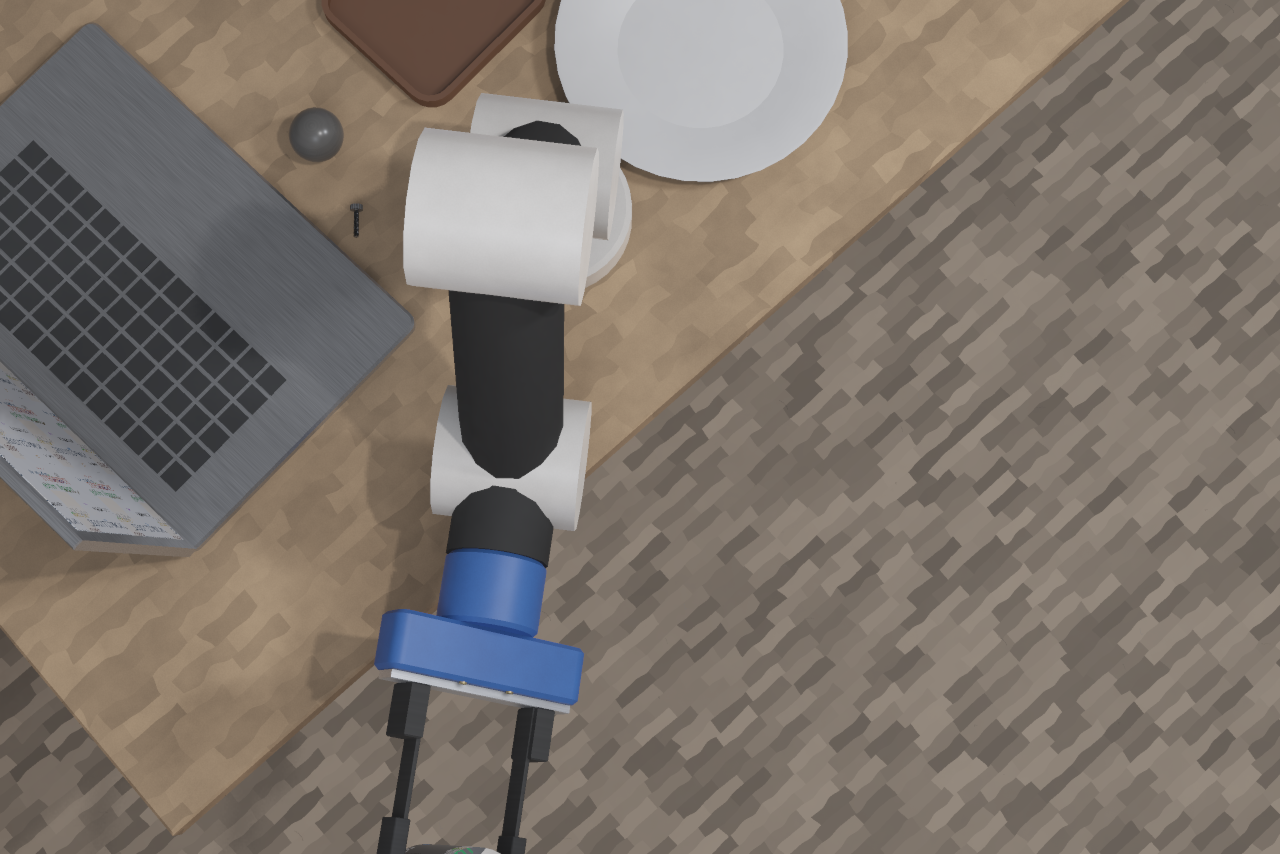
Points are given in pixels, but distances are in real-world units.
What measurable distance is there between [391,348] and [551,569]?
881 mm

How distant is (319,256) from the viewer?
4.380 ft

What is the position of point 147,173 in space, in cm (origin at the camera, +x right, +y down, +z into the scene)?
(-36.0, -18.6, 134.6)

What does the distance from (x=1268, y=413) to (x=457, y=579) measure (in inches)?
53.27

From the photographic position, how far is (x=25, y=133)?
4.435 ft

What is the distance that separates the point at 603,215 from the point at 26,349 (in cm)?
44.2

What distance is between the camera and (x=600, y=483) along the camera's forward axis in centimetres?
219.1

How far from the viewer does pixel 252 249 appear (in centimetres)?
133.6

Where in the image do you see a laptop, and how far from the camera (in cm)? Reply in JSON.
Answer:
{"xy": [159, 311], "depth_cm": 132.6}

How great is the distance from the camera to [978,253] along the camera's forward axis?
7.357 feet

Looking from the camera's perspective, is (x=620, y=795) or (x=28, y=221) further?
(x=620, y=795)

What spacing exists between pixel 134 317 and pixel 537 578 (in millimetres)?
373

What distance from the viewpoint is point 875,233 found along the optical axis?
7.372 feet

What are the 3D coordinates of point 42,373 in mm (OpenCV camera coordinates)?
(-429, -38, 1319)

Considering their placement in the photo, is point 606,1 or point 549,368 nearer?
point 549,368

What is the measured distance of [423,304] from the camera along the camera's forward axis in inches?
52.79

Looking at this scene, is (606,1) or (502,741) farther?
(502,741)

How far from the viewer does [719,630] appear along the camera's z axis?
2.159 m
